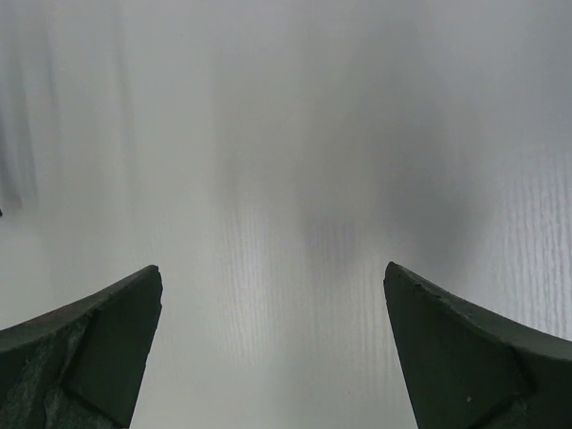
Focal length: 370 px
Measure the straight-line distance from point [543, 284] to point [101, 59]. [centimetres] Roughly 33 cm.
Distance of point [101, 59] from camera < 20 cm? No.
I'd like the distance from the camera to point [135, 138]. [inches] Roughly 11 in.
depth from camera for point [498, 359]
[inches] Roughly 3 in.
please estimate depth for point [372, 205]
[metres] Roughly 0.21 m.
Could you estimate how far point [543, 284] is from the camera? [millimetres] Roughly 176 mm.
